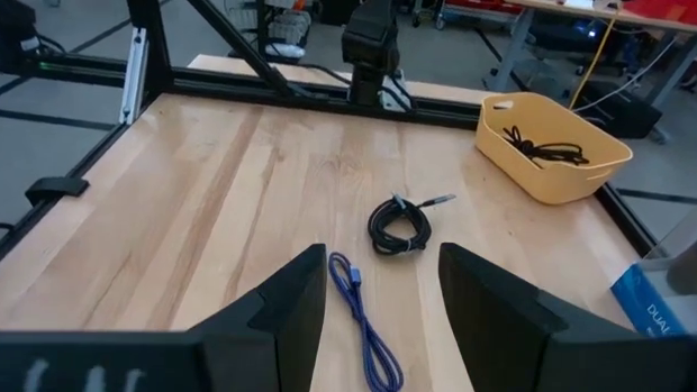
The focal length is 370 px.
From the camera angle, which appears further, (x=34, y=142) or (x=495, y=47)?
(x=495, y=47)

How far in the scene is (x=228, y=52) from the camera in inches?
102.60

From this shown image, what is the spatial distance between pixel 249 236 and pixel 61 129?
2.058 metres

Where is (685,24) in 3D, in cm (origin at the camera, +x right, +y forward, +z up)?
(193.7, 206.6, 99.0)

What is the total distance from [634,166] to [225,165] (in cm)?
261.7

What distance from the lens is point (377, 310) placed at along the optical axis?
351 millimetres

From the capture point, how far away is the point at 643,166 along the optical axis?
224.7 centimetres

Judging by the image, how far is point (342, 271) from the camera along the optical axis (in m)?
0.379

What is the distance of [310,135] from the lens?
22.49 inches

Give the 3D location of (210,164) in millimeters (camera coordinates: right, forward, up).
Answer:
(-186, 486, 43)

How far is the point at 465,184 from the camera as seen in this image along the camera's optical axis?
0.524m

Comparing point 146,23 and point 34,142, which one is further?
point 34,142

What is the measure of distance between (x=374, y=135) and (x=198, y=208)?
0.988 feet

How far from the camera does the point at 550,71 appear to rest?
10.594 ft

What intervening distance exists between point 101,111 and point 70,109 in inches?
6.61

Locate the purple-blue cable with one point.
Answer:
(367,329)

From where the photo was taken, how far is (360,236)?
1.385ft
